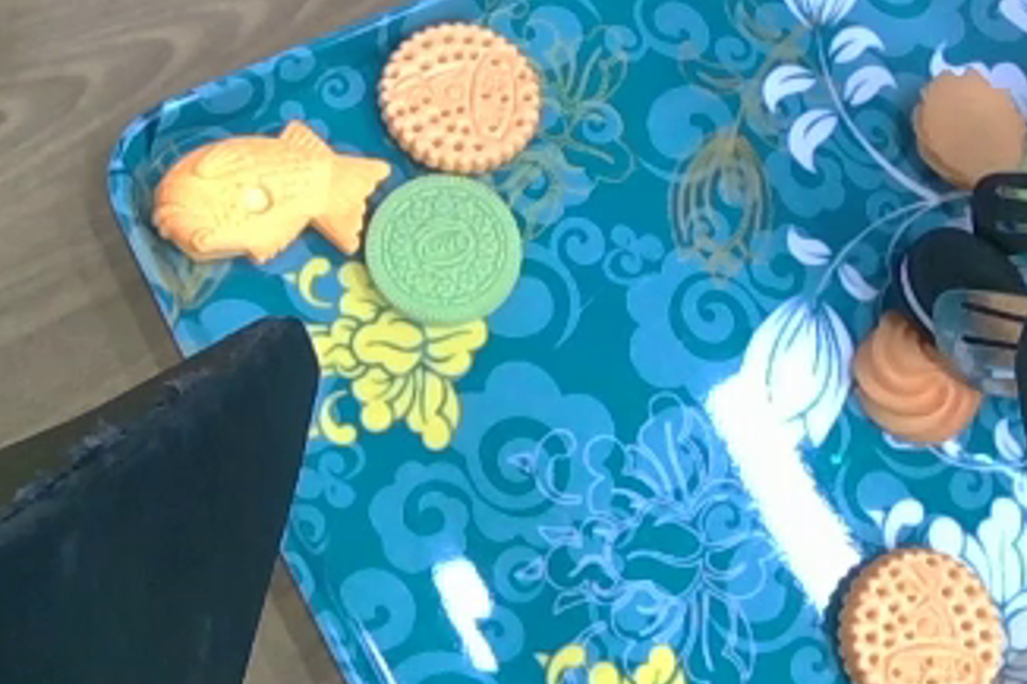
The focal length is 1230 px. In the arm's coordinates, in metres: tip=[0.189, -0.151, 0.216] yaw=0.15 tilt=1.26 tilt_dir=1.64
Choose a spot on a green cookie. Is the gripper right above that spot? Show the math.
Green cookie: pixel (445, 250)
Going straight down, the gripper lands at: (487, 524)
Gap right in the picture ≈ -0.016 m
Gap up in the picture ≈ 0.074 m
Picture right, in the arm's axes = (cos(yaw), sin(yaw)) = (cos(0.15), sin(0.15)) = (0.989, 0.149)
Picture up, in the arm's axes = (-sin(yaw), cos(yaw)) = (-0.149, 0.989)
Move = gap right * picture right + gap up * picture up = -0.016 * (0.989, 0.149) + 0.074 * (-0.149, 0.989) = (-0.027, 0.071) m
New position = tip + move = (0.189, -0.151) + (-0.027, 0.071) = (0.162, -0.080) m
Length of the move = sqrt((-0.027)^2 + 0.071^2) = 0.076 m
Lined up (within 0.02 m)? 0.076 >= 0.02, so no
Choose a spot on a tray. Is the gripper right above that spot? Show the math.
Tray: pixel (584, 518)
Going straight down, the gripper lands at: (487, 524)
Gap right in the picture ≈ 0.027 m
Gap up in the picture ≈ 0.002 m
Picture right, in the arm's axes = (cos(yaw), sin(yaw)) = (cos(0.15), sin(0.15)) = (0.989, 0.149)
Picture up, in the arm's axes = (-sin(yaw), cos(yaw)) = (-0.149, 0.989)
Move = gap right * picture right + gap up * picture up = 0.027 * (0.989, 0.149) + 0.002 * (-0.149, 0.989) = (0.026, 0.006) m
New position = tip + move = (0.189, -0.151) + (0.026, 0.006) = (0.215, -0.145) m
Length of the move = sqrt(0.026^2 + 0.006^2) = 0.027 m
Lined up (within 0.02 m)? 0.027 >= 0.02, so no
